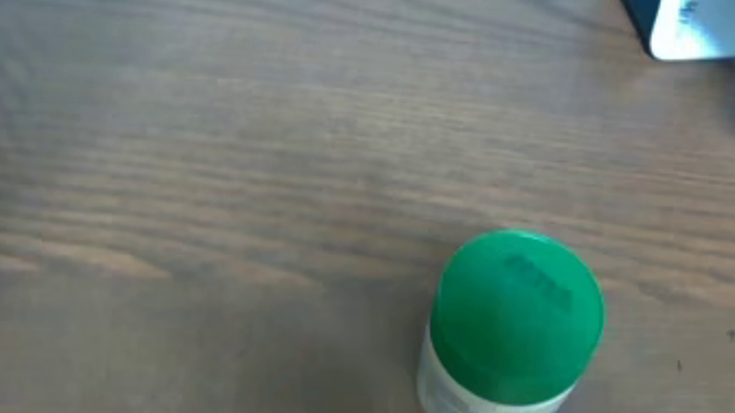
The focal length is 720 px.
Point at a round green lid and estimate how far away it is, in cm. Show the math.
Location: (518, 304)
Opposite edges: (485, 398), (549, 237)
Apparent size = √((549 - 485)² + (398 - 237)²) = 173 px
Real size ≈ 6.9 cm
Depth = focal length · real size / apparent size = 720 · 6.9 / 173 = 28.7 cm
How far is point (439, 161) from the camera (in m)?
0.42
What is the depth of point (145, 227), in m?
0.36
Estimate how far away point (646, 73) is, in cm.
48.8
